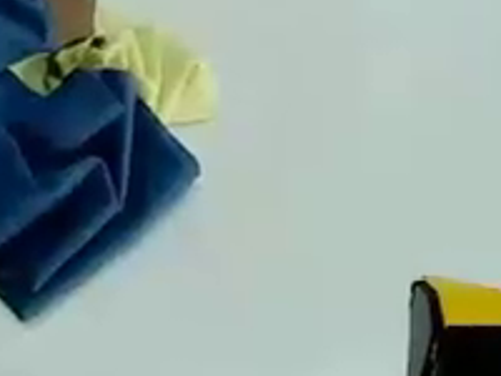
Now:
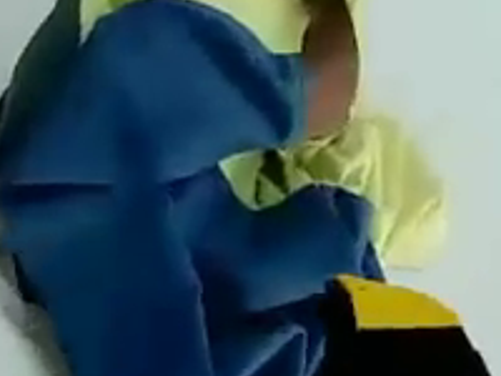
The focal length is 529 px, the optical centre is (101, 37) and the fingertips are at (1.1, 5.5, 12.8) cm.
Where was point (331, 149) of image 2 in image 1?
[94, 48]
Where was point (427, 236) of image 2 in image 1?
[197, 96]
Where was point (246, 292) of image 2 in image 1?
[52, 141]
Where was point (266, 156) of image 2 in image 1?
[47, 61]
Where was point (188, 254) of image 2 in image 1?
[2, 124]
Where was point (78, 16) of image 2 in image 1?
out of view
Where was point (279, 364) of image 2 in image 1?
[93, 183]
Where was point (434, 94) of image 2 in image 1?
[185, 9]
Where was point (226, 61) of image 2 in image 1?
out of view
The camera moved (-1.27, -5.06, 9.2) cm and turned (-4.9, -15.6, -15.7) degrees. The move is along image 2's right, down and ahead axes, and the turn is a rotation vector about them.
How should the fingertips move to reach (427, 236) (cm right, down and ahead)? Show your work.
Match in image 1: (197, 96)
Lens distortion: too large to triangulate
Depth ≈ 17.9 cm
Right of the camera ≈ 13.6 cm
Down from the camera ≈ 8.3 cm
Offset = (right, down, depth) - fingertips = (13.6, 8.3, 17.9) - (1.1, 5.5, 12.8) = (12.5, 2.8, 5.1) cm
Would closing now pinch that exact spot? no
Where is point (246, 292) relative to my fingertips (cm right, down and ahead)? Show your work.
Match in image 1: (52, 141)
Lens distortion: too large to triangulate
Depth ≈ 14.2 cm
Right of the camera ≈ 4.4 cm
Down from the camera ≈ 7.7 cm
Offset = (right, down, depth) - fingertips = (4.4, 7.7, 14.2) - (1.1, 5.5, 12.8) = (3.3, 2.2, 1.4) cm
Would closing now pinch that exact spot? no
